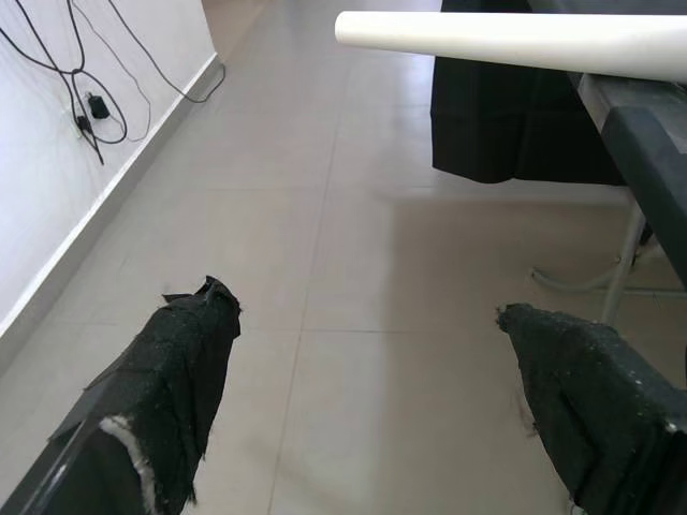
Q1. If I drew a straight line from the metal table leg @ (623, 268) to the surface at (150, 134), how long would it be? No need to be exact. Answer in a sentence.
A1. Measured point to point, the metal table leg @ (623, 268) and the surface at (150, 134) are 1456 millimetres apart.

Q2. which is deeper the surface at (11, 239) or the metal table leg @ (623, 268)
Answer in a sentence.
A2. As for the surface at (11, 239) and the metal table leg @ (623, 268), the farther away is the surface at (11, 239).

Q3. The surface at (140, 498) and the surface at (368, 352): which one is nearer to the camera? Answer in a sentence.
A3. Measured from the camera, the closer of the surface at (140, 498) and the surface at (368, 352) is the surface at (140, 498).

Q4. Is the surface at (59, 260) located more distant from the camera compared to the surface at (625, 250)? Write 1 for yes and 0 for no.
A4. 1

Q5. For this image, determine the depth of the surface at (283, 481). No need to be exact. Answer in a sentence.
A5. Measured from the camera, the surface at (283, 481) is 790 millimetres away.

Q6. Is the surface at (150, 134) less than 900 millimetres from the camera? Write 1 for yes and 0 for no.
A6. 0

Q7. Tell me how far it is between the surface at (59, 260) and the surface at (140, 498). No need to be exact. Answer in a sentence.
A7. The distance from the surface at (59, 260) to the surface at (140, 498) is 1262 millimetres.

